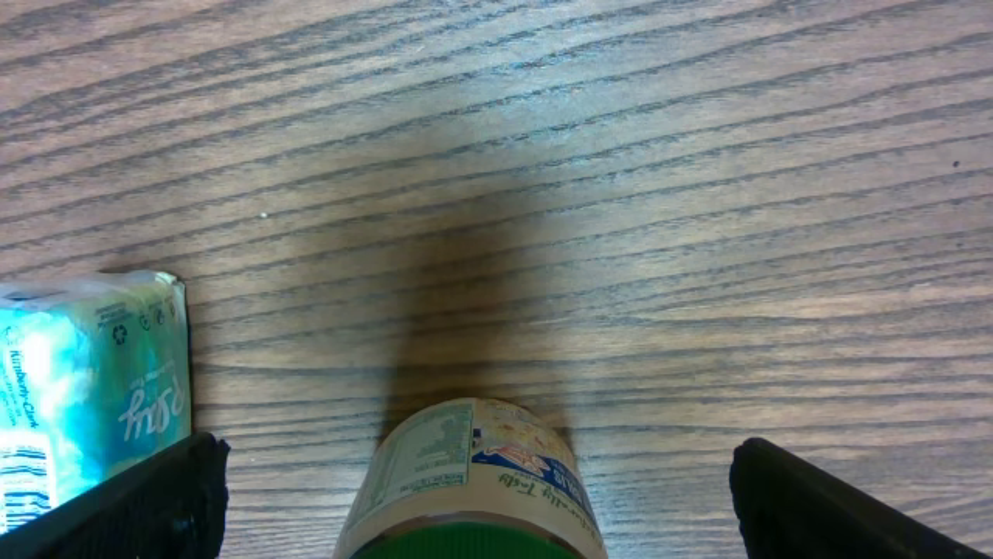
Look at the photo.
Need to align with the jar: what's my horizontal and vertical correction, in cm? 0.4 centimetres left, 1.8 centimetres down
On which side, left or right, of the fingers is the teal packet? left
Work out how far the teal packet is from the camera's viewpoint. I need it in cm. around 10.9 centimetres
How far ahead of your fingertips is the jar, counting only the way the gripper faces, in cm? around 1.0 centimetres
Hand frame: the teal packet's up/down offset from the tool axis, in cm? 1.3 centimetres up
